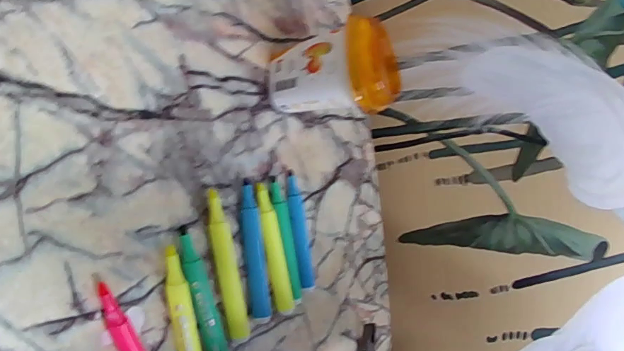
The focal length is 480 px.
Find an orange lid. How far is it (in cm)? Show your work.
Position in the image: (374, 75)
Opposite edges: (361, 16), (382, 110)
Size in pixels = sqrt((382 - 361)**2 + (110 - 16)**2) = 96 px
True size ~ 8.8 cm
Depth = focal length * true size / size in pixels = 480 * 8.8 / 96 = 44.0 cm
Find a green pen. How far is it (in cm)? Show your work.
Position in the image: (276, 195)
Opposite edges: (273, 176), (300, 298)
Size in pixels = sqrt((300 - 273)**2 + (298 - 176)**2) = 125 px
True size ~ 11.7 cm
Depth = focal length * true size / size in pixels = 480 * 11.7 / 125 = 44.9 cm
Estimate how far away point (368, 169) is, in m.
0.68
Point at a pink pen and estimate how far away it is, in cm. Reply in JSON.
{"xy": [125, 339], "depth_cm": 25.5}
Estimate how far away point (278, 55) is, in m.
0.47
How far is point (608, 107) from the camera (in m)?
0.57
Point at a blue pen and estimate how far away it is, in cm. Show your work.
Position in the image: (251, 231)
Opposite edges: (245, 178), (262, 319)
Size in pixels = sqrt((262 - 245)**2 + (319 - 178)**2) = 142 px
True size ~ 11.9 cm
Depth = focal length * true size / size in pixels = 480 * 11.9 / 142 = 40.2 cm
